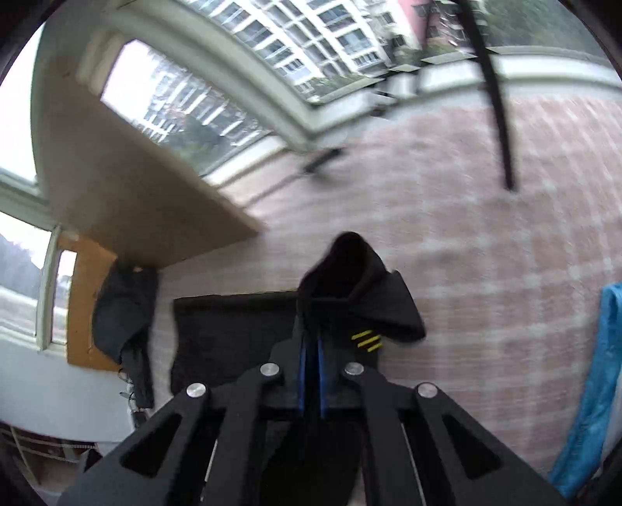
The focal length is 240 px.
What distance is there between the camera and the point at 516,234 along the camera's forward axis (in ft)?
0.520

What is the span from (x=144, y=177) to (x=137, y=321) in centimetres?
47.0

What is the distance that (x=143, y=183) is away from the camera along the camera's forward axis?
24.9 centimetres

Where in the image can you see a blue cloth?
[598, 381]

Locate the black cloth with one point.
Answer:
(233, 339)

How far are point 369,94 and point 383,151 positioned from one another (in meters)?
0.113

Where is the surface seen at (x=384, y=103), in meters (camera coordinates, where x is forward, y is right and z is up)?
(0.271, 0.101, 0.213)

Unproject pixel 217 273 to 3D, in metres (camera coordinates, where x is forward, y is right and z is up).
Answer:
(0.392, -0.164, -0.030)

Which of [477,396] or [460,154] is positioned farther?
[460,154]

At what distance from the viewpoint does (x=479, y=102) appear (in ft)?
0.635

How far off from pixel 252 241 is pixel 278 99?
0.215m

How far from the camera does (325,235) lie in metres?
0.280

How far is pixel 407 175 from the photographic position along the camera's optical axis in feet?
0.784

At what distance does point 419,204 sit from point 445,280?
0.083m

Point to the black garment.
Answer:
(350,287)

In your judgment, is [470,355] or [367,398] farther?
[470,355]

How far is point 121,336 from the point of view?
0.494m

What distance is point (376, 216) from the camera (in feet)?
0.822

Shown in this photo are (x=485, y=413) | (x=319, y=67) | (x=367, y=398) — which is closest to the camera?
(x=367, y=398)

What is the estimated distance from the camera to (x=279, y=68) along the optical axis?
0.260m
